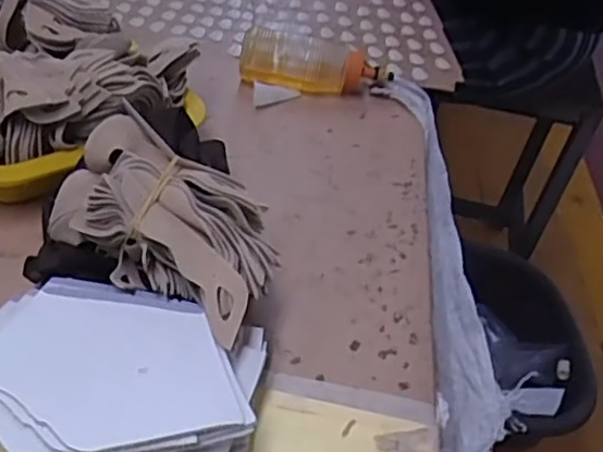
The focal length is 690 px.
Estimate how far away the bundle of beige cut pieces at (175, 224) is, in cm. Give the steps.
Opposite edges: (84, 143), (271, 276)
True size: about 14.0 cm
Size in pixels = sqrt((271 - 84)^2 + (276 - 143)^2) = 229 px
Distance = focal length * true size / size in pixels = 690 * 14.0 / 229 = 42.2 cm
